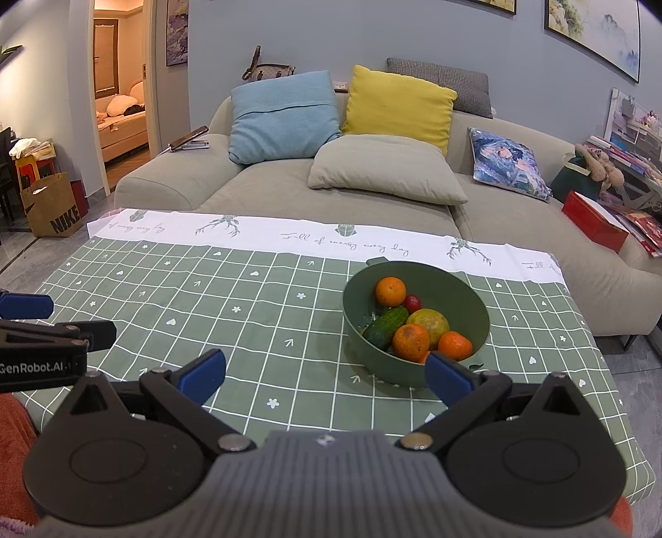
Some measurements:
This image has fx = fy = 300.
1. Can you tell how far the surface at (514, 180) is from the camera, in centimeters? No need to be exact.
95
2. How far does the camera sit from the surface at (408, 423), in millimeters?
325
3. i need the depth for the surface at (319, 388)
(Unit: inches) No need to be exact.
14
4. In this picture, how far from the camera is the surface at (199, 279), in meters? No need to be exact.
0.52
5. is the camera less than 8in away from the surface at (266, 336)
No.
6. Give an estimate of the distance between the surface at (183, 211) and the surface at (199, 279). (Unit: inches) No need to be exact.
15
